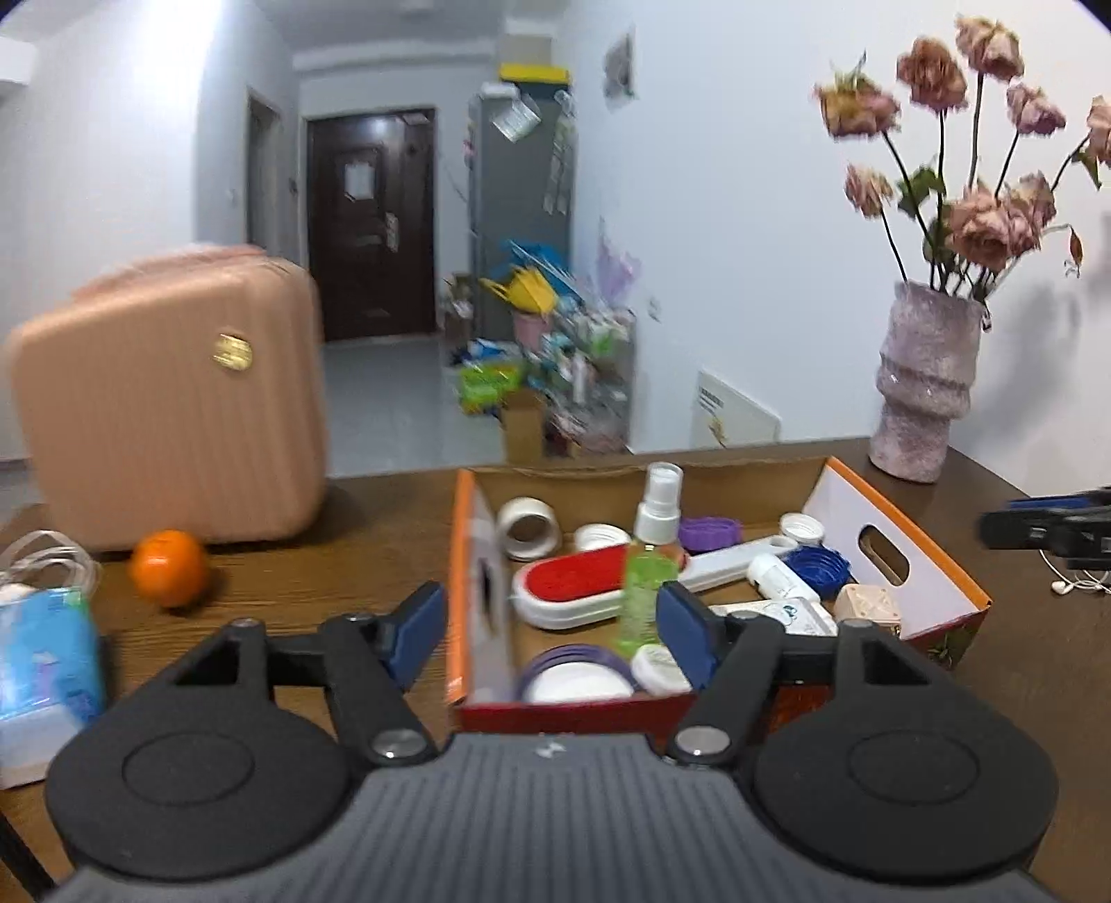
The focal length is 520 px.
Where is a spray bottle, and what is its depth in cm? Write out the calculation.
Location: (653, 562)
Edge pixels: (626, 557), (682, 565)
Apparent span = √((682 - 626)² + (565 - 557)²) = 57 px
Actual span ≈ 3.2 cm
Distance from the camera = focal length × actual span / apparent span = 520 × 3.2 / 57 = 29.2 cm
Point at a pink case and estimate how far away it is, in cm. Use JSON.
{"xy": [171, 396], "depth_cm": 32.0}
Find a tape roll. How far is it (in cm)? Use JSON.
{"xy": [530, 534], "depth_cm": 40.8}
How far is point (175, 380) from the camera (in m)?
0.317
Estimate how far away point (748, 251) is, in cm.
121.9
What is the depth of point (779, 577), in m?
0.347
